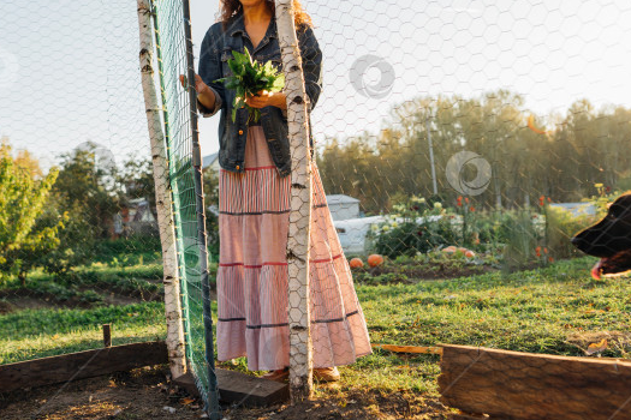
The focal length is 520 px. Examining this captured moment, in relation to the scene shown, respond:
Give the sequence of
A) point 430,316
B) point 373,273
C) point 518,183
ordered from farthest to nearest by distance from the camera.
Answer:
point 373,273, point 430,316, point 518,183

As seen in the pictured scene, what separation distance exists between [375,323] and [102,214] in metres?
6.13

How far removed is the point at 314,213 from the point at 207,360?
3.08 feet

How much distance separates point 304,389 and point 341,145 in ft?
5.66

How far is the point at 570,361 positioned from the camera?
1.80 m

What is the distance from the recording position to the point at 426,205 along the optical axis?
28.8 feet

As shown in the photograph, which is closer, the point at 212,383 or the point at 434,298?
the point at 212,383

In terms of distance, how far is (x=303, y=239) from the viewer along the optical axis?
2408mm

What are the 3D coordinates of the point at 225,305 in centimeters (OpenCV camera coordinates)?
(-50, 53, 289)

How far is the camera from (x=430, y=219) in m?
9.35

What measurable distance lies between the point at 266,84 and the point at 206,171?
31.1 feet

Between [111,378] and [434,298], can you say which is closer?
[111,378]

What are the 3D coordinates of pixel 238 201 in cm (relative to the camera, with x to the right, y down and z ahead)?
(-42, -5, 283)

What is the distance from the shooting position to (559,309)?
15.8 ft

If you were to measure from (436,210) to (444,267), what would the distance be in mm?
1272

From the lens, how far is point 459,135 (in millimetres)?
3456

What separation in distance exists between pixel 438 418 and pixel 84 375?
2.33m

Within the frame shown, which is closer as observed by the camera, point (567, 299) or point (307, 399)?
point (307, 399)

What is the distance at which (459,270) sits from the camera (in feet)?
27.0

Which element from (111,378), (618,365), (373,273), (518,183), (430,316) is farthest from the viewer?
(373,273)

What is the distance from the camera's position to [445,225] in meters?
9.28

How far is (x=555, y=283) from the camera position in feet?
20.9

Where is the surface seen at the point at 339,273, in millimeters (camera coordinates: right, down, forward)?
(122, 337, 2869)
